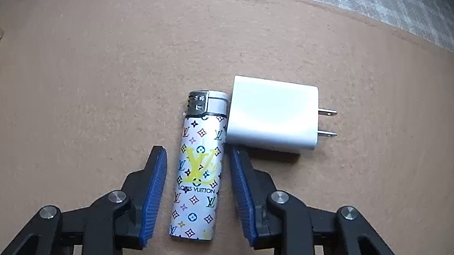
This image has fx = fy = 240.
If you scanned the image starting at its right edge, which would you reach last, the white wall charger or the white patterned lighter?
Answer:
the white patterned lighter
Would a rightward swipe starting at the white patterned lighter, as seen by the camera, head toward the white wall charger?
Answer:
yes
